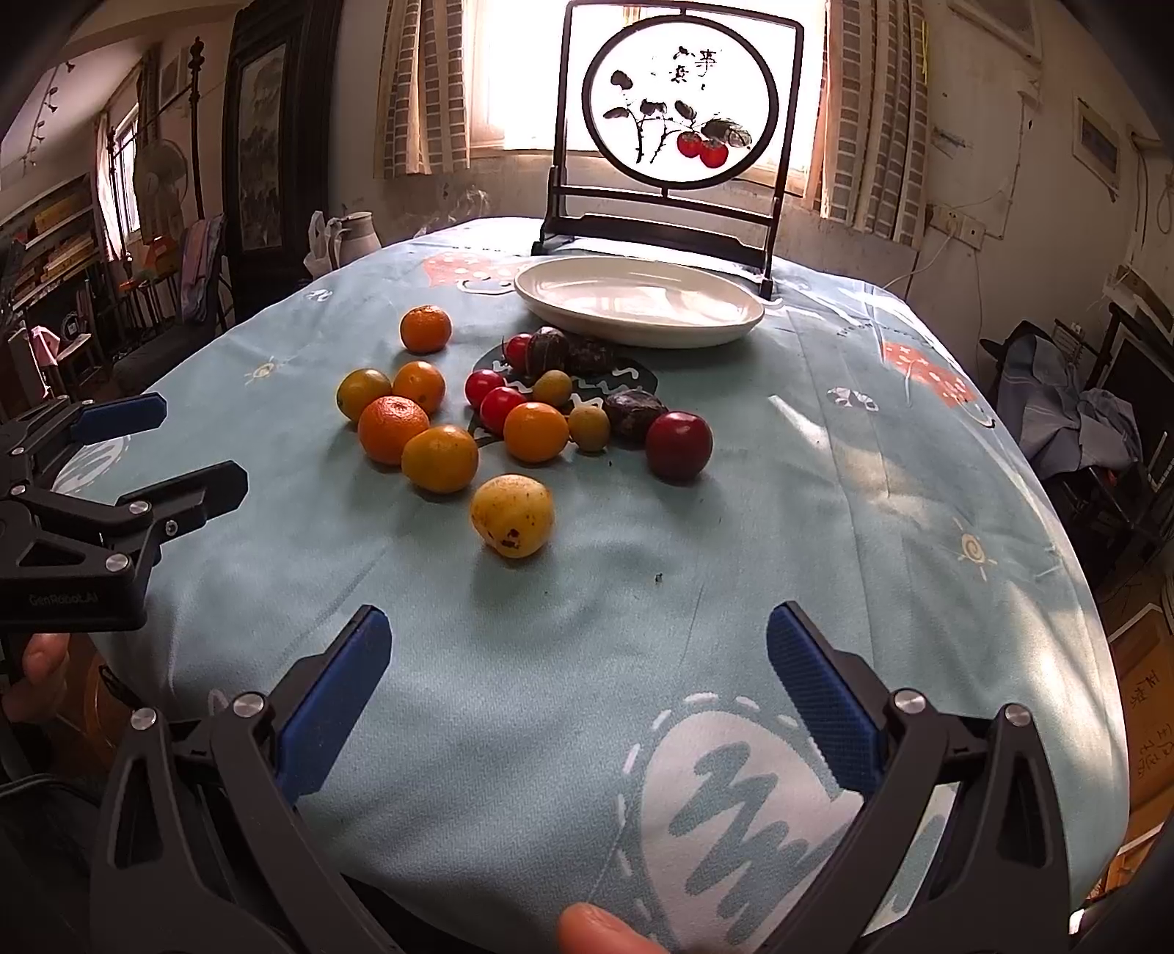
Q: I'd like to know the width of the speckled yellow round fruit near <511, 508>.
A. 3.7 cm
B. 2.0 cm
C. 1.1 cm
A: A
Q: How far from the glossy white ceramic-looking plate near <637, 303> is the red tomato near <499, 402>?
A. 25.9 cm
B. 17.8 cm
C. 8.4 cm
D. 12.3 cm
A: A
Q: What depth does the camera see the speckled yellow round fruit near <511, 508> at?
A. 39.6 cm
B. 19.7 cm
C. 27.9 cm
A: B
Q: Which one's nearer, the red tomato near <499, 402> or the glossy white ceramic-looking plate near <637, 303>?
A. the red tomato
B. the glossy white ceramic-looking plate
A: A
